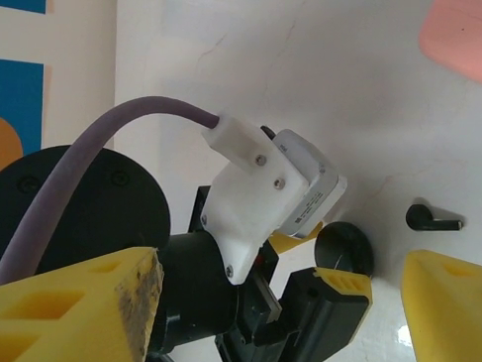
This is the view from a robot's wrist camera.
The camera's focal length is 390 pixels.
Operator: Stitching this image onto the left end of a panorama, would the salmon-pink charging case near (480, 31) sit nearer the stitch line than the far edge? Return JSON.
Robot: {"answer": "yes"}
Operator: Gripper's trailing side when heading for the black earbud near (431, 218), camera view: left or right? Return JSON.
Robot: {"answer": "left"}
Operator: If the salmon-pink charging case near (480, 31) were pushed directly toward the centre of the photo, which way would it move in the image, right or left? Return JSON.
Robot: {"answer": "left"}
